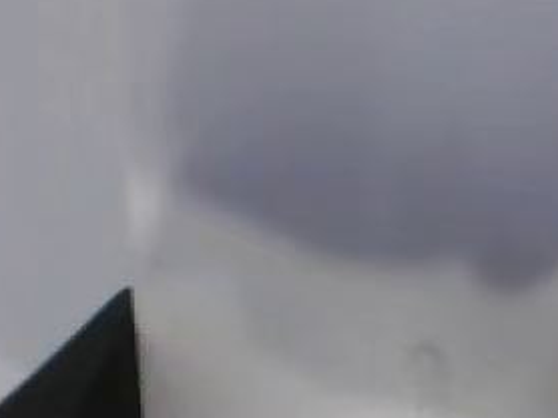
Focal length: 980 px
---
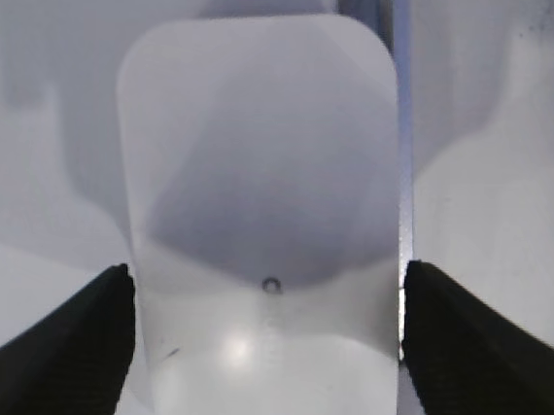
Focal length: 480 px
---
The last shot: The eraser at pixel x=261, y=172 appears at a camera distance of 11.2 cm.
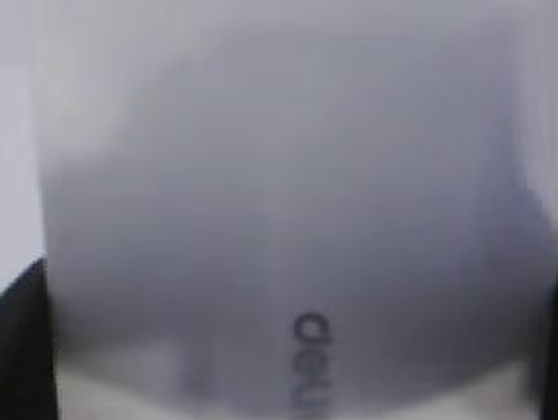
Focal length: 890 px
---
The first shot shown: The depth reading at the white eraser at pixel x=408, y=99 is 9.7 cm.
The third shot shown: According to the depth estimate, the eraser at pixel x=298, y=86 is 9.8 cm from the camera.
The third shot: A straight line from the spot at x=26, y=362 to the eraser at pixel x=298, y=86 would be 4.1 cm long.
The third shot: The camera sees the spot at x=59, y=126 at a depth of 10.0 cm.
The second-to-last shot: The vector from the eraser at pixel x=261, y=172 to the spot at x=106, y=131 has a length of 5.5 cm.
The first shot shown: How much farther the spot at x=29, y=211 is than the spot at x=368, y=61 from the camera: 8.2 cm.
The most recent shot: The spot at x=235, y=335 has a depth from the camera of 10.8 cm.
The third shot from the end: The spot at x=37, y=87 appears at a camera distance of 16.9 cm.
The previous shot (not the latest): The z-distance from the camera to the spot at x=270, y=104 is 11.0 cm.
